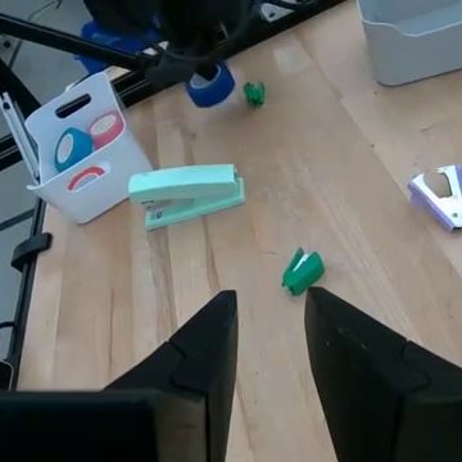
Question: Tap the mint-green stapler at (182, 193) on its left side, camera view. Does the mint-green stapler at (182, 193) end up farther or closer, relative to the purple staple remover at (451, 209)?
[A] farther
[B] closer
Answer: [B]

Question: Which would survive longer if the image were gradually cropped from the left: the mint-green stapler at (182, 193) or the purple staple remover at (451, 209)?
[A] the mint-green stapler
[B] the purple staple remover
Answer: [B]

